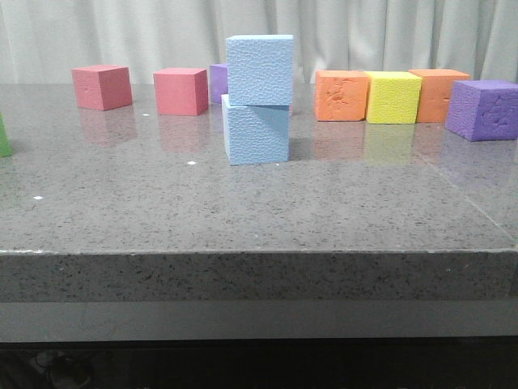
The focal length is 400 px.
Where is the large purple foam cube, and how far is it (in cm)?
(479, 109), 44.3 cm
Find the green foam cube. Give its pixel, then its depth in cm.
(6, 149), 41.7 cm
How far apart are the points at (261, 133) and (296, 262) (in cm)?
16.6
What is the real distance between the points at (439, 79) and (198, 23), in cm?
49.1
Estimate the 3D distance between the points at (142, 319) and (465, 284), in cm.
23.0
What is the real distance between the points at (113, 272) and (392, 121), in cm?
40.9
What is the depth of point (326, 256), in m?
0.256
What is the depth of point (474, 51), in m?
0.842
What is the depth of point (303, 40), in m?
0.844
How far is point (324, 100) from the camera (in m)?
0.534
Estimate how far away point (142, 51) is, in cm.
84.4
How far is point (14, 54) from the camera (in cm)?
83.3
